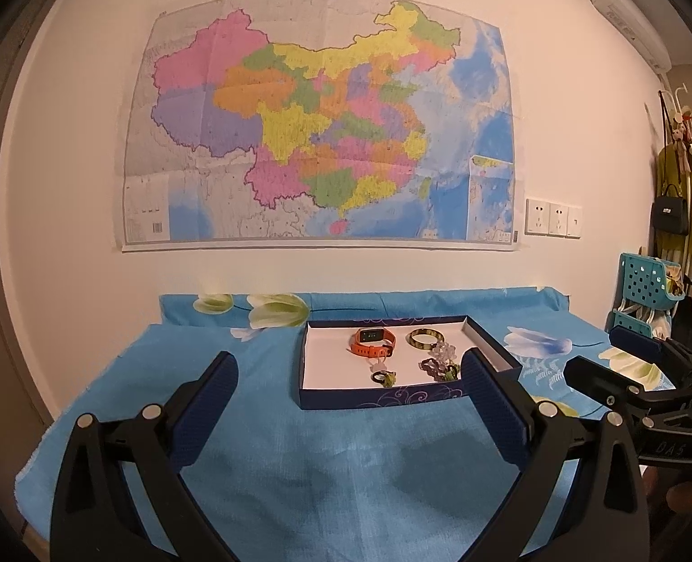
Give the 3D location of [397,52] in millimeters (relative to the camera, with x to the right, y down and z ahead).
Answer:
(109, -481, 433)

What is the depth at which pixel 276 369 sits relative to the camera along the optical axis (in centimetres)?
36.9

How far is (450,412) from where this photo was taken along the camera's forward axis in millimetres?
287

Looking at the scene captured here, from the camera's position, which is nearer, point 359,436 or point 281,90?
point 359,436

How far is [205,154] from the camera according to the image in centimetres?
45.9

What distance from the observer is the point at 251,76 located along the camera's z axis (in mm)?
422

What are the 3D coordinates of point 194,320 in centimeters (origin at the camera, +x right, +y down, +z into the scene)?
(-31.4, 8.3, 51.1)

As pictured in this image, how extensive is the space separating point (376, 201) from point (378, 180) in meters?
0.043

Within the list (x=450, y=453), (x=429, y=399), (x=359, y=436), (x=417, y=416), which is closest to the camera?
(x=450, y=453)

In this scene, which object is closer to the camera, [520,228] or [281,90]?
[281,90]

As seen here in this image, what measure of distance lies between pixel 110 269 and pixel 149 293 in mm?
136

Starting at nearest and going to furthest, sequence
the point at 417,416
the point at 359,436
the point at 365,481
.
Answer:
the point at 365,481, the point at 359,436, the point at 417,416

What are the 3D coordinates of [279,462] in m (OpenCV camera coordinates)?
(-0.063, 0.173, 0.219)

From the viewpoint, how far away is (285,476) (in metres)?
0.203

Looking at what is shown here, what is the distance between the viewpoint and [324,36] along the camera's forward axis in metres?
0.407

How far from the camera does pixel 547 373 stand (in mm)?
328

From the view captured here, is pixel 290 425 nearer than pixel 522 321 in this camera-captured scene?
Yes

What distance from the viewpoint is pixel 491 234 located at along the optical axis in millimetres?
565

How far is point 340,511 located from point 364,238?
46.2 centimetres

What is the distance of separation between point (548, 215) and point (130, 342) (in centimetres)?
112.6

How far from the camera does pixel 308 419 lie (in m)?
0.282

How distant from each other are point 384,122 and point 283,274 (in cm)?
36.3

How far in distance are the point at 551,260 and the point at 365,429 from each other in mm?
666
